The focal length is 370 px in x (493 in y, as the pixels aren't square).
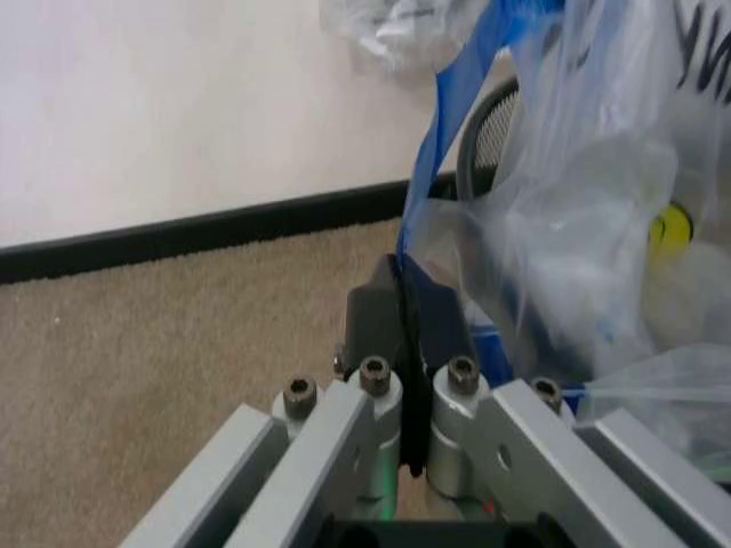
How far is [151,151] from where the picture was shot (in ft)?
1.539

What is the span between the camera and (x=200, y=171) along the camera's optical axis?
49.4 cm

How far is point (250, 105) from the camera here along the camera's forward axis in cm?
45.4

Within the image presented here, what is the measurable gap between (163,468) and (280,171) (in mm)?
305

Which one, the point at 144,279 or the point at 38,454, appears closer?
the point at 38,454

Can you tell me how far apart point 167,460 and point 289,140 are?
321mm

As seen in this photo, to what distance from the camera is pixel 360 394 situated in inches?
3.12

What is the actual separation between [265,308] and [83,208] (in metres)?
0.270

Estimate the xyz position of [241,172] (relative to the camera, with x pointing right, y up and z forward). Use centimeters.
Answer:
(-16.6, 10.6, 50.4)

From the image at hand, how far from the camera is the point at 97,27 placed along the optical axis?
1.266 ft

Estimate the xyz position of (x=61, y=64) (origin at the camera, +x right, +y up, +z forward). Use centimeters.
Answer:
(-33.0, 17.3, 40.0)

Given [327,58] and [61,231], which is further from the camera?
[61,231]

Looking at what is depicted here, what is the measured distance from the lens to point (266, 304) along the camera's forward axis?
50.9 centimetres

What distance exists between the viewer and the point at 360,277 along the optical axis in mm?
522

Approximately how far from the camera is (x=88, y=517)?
14.93 inches

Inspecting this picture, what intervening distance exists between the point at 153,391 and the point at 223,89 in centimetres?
28.7

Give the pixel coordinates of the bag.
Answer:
[570, 228]
